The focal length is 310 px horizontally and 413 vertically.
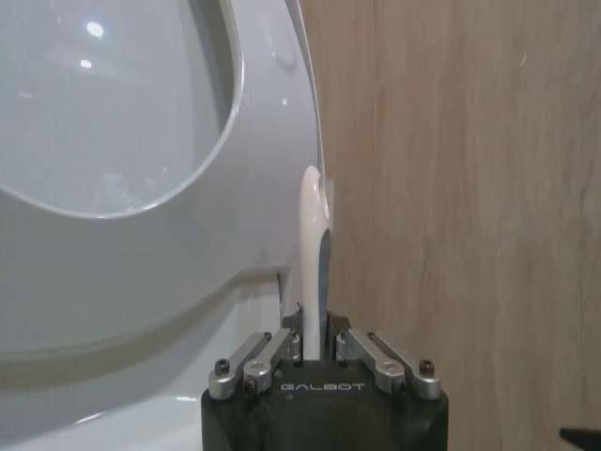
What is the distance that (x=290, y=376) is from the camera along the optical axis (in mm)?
129

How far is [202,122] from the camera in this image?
11.75 inches

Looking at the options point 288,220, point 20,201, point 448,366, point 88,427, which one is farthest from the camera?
point 448,366

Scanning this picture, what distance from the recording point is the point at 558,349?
0.388 meters

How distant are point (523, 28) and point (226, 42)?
381 mm

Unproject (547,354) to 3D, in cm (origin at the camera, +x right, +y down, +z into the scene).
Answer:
(31.7, 12.1, 39.7)

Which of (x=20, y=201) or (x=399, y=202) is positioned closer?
(x=20, y=201)

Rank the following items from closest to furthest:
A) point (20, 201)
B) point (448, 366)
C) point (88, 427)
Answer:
point (20, 201)
point (88, 427)
point (448, 366)

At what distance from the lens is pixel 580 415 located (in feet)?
1.227

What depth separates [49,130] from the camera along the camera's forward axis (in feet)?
0.721

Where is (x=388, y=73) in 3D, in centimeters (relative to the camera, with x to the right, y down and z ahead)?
(15.0, -21.1, 54.5)

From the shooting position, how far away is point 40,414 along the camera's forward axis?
199 millimetres

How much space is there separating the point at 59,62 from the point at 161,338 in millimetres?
174

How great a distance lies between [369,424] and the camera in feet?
0.358

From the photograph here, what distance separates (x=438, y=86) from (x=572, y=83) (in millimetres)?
163

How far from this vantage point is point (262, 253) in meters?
0.275

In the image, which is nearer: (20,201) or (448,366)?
(20,201)

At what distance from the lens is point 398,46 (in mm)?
525

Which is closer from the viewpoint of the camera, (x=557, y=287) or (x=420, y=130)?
(x=557, y=287)

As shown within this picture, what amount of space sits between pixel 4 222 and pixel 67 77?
0.112m

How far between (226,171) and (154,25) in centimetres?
14.0

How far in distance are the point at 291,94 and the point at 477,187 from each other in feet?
1.038

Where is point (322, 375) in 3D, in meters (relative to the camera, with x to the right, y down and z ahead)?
(0.008, 0.046, 0.130)
